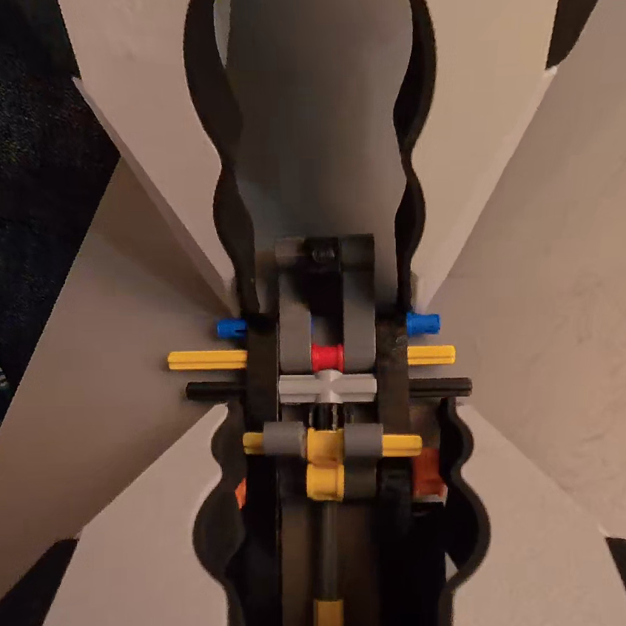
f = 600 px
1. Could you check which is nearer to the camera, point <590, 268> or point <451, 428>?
I'd say point <451, 428>.
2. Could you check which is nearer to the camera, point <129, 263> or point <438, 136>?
I'd say point <438, 136>.
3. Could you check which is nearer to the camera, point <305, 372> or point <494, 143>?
I'd say point <494, 143>.
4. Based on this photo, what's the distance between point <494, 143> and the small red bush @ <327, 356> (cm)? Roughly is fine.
Estimated: 6 cm.
